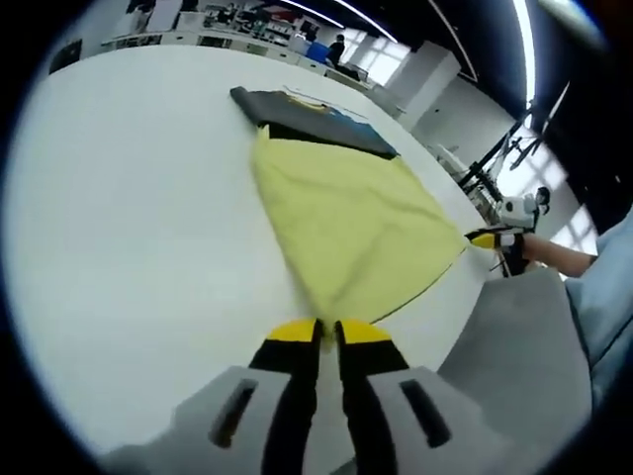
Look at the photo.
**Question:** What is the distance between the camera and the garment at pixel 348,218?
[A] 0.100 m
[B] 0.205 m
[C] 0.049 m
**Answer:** B

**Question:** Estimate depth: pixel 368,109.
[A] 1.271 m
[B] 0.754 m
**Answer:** B

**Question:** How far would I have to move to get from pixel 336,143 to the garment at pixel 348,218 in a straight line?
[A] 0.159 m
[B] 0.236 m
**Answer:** A

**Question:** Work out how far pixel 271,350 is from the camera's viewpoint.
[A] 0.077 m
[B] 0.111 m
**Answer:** A

